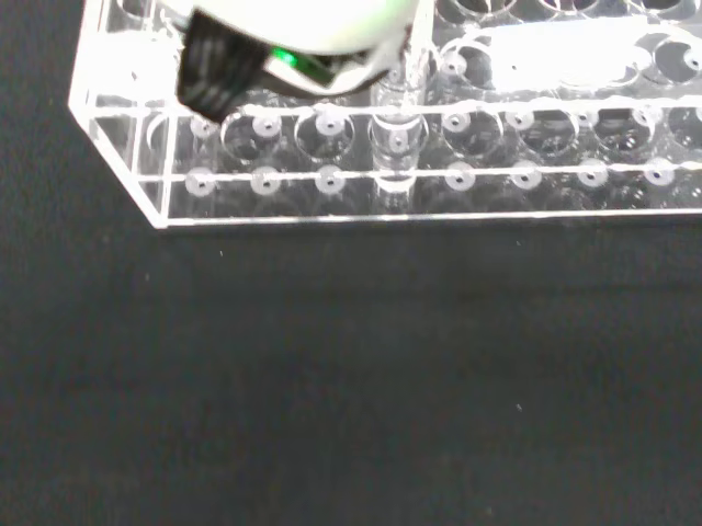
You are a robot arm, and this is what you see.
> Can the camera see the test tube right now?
Yes
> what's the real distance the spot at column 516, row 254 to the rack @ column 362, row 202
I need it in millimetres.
60 mm
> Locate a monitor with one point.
No monitor in this image
